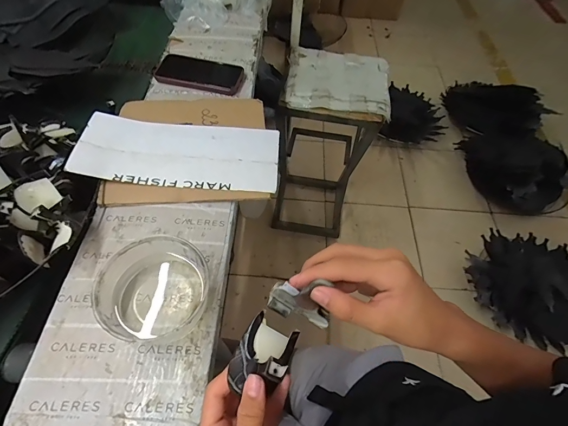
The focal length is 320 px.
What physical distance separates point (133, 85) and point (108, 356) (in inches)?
24.04

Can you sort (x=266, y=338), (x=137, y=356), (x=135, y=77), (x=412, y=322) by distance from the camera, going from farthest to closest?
(x=135, y=77), (x=137, y=356), (x=266, y=338), (x=412, y=322)

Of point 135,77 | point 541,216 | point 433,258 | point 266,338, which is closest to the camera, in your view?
point 266,338

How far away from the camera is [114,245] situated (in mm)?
435

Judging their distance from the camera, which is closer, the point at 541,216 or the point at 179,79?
the point at 179,79

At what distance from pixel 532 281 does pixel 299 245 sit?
921mm

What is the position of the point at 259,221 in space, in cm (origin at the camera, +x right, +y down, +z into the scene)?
(-10.3, 3.8, 138.6)

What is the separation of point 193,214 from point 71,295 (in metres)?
0.177

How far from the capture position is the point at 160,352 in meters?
0.368

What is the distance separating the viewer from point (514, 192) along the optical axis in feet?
4.736

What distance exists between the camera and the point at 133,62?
76.6 cm

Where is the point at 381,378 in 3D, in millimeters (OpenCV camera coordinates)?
(138, 233, 457)

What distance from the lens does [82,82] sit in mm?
707

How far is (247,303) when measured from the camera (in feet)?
4.040

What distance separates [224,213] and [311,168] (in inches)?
45.75

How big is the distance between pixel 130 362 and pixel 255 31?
0.698 m

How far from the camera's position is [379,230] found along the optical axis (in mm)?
1428

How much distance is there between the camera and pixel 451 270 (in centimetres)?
134.0

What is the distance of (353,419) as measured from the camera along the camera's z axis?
392 millimetres

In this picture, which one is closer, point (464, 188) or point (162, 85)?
point (162, 85)

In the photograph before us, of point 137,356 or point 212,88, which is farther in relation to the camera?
point 212,88

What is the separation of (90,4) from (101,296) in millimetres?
764

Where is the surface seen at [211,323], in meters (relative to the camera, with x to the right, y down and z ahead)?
(-0.088, 0.133, 0.392)
